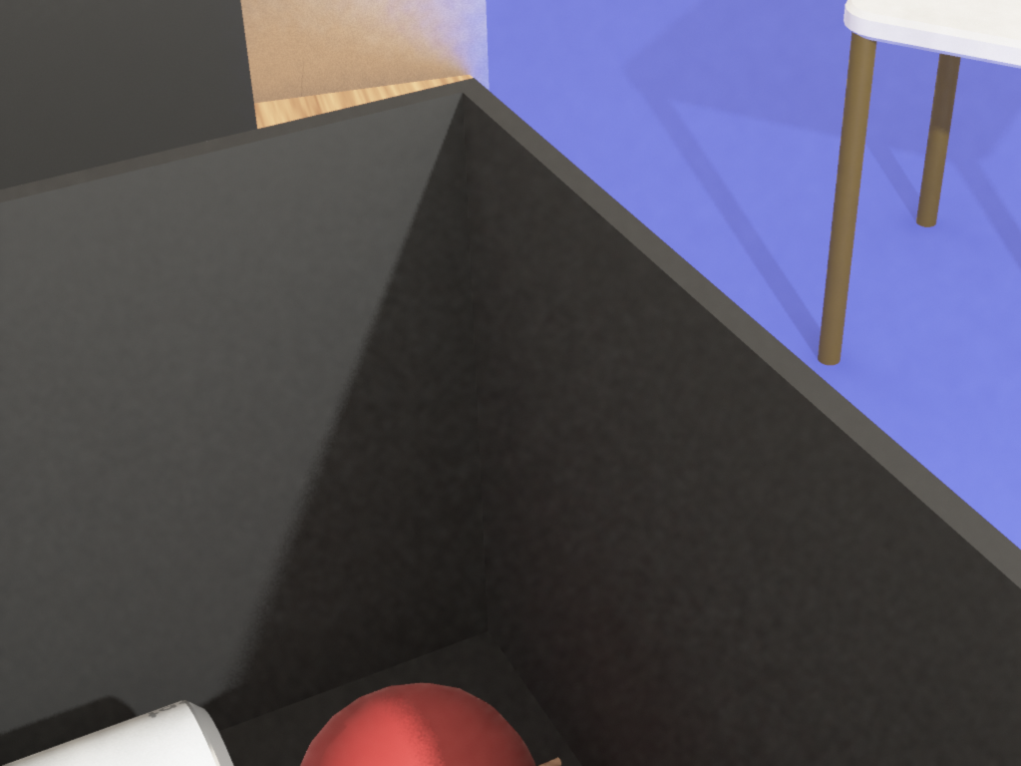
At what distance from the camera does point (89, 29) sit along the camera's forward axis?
516 millimetres

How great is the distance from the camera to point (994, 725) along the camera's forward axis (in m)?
0.309

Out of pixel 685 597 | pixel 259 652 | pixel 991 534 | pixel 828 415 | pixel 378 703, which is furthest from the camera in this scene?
pixel 259 652

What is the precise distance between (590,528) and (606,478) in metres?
0.027

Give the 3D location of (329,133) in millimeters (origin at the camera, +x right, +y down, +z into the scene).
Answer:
(-51, -71, 451)

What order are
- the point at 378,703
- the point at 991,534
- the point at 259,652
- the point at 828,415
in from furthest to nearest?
1. the point at 259,652
2. the point at 378,703
3. the point at 828,415
4. the point at 991,534

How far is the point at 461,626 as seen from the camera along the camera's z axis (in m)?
0.582

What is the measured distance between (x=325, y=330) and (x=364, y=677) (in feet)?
0.491

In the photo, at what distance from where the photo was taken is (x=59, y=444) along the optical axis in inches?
18.26

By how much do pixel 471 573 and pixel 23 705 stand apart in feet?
0.518

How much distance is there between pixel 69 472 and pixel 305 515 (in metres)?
0.082

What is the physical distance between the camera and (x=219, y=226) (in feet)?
1.478

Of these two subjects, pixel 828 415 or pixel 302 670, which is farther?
pixel 302 670

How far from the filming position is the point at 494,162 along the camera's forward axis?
457 millimetres

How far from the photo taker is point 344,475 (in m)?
0.519

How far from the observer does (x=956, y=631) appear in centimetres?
31.2

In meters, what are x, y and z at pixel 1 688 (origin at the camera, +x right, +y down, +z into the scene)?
(-0.160, 0.096, 0.501)

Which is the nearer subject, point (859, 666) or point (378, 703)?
point (859, 666)

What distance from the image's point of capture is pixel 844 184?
1824mm

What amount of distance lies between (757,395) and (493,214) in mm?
138

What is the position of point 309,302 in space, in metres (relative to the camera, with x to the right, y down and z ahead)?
(-0.060, -0.024, 0.478)

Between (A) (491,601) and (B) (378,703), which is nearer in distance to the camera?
(B) (378,703)

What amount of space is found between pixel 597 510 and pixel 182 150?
15.5cm
